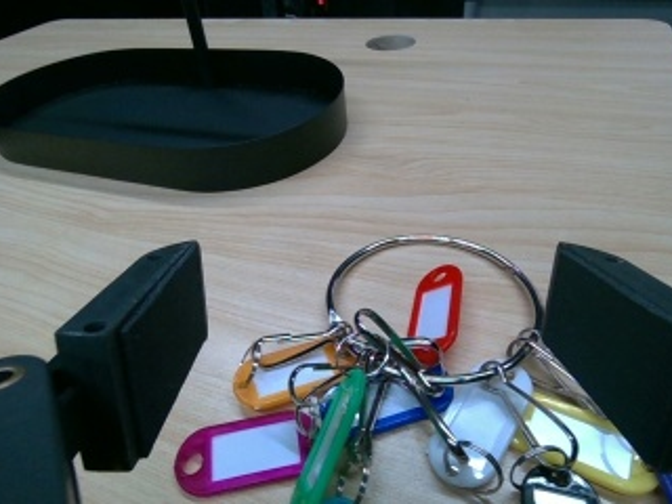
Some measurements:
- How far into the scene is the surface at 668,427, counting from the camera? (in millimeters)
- The depth is 68 millimeters.
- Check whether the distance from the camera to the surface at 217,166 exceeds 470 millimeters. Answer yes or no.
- No.
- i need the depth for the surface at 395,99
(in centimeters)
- It's 35.0 centimeters away.
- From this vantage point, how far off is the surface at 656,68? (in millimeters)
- I'd estimate 349 millimeters.
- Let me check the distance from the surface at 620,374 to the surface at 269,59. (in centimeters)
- Around 35.5 centimeters, point to point.
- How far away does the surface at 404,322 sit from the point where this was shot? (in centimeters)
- The depth is 18.4 centimeters.
